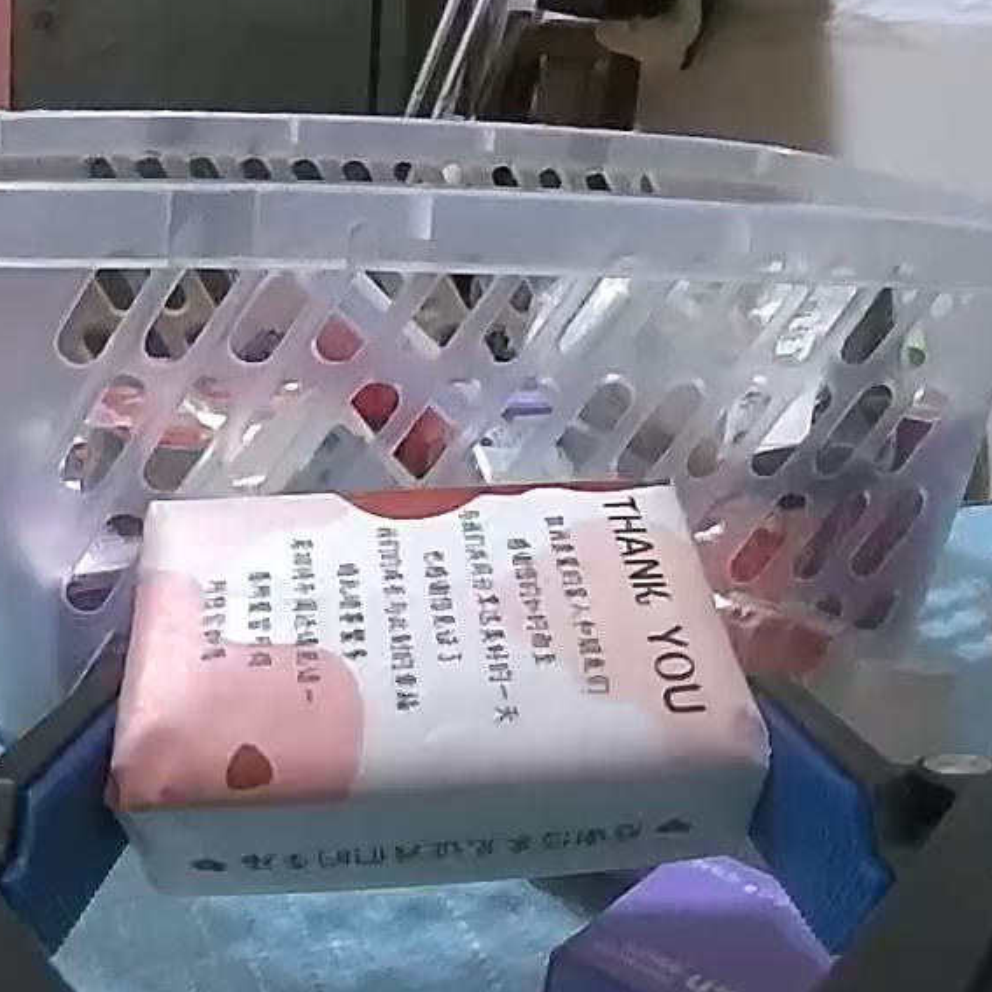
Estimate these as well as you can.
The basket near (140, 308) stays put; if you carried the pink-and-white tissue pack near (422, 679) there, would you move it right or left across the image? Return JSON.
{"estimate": "left"}
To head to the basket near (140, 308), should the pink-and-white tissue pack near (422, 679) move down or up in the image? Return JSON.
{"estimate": "up"}
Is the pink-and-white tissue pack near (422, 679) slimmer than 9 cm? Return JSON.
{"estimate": true}
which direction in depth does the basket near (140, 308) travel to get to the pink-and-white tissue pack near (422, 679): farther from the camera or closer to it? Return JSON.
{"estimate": "closer"}
